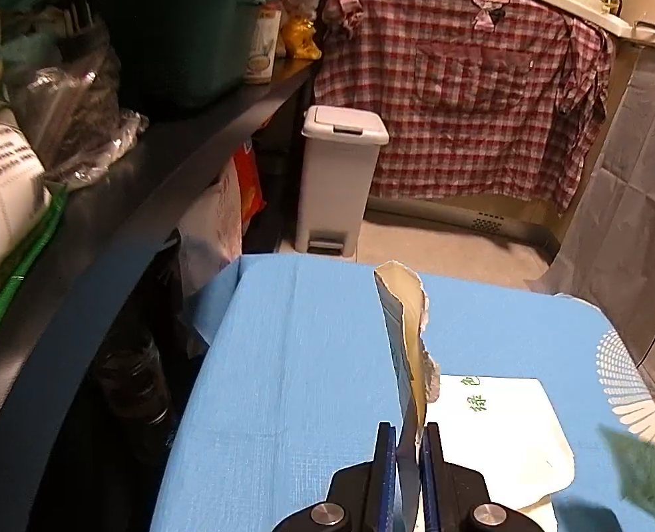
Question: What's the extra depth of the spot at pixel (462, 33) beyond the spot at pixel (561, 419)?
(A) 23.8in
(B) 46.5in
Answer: (A) 23.8in

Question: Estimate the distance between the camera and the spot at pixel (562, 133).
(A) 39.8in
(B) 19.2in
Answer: (A) 39.8in

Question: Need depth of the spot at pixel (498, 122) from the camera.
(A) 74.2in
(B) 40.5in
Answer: (B) 40.5in

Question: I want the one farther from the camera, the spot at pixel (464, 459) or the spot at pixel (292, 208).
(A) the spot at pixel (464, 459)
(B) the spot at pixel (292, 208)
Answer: (B) the spot at pixel (292, 208)

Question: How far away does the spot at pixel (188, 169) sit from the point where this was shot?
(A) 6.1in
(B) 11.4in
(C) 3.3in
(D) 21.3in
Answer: (B) 11.4in

